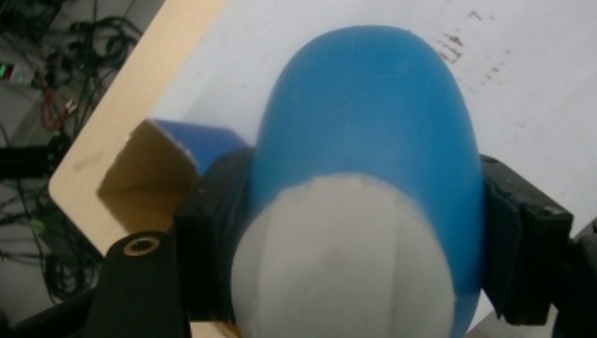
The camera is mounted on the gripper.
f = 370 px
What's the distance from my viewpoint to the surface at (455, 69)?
about 412 millimetres
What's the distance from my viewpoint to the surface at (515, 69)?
about 393 millimetres
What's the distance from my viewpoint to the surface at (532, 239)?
about 68 millimetres
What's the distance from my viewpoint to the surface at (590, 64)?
about 371 millimetres
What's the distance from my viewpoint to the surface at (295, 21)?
about 463 millimetres
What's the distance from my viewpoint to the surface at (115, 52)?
about 1352 millimetres
